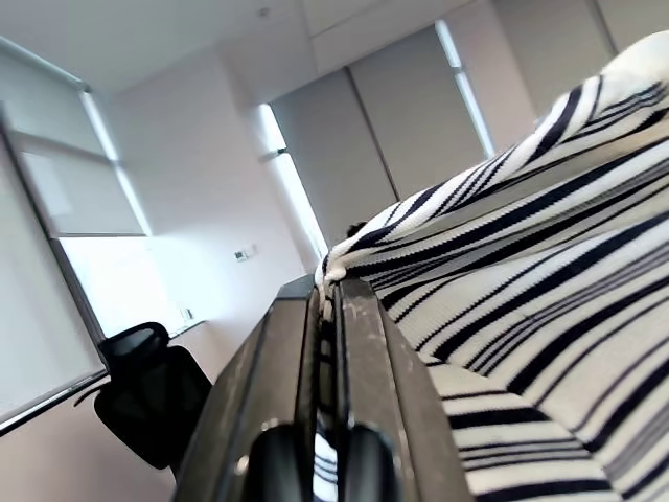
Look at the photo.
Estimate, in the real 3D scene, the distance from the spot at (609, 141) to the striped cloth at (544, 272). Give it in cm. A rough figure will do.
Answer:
4
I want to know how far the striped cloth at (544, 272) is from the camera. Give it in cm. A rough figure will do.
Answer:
10
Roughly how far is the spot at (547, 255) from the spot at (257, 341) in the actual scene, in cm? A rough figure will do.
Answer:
9
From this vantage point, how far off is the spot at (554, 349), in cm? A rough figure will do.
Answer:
10
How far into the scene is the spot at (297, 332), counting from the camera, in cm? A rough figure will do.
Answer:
7
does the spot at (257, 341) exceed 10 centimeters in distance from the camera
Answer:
no
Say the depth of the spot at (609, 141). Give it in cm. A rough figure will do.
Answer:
9
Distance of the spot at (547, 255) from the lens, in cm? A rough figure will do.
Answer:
10
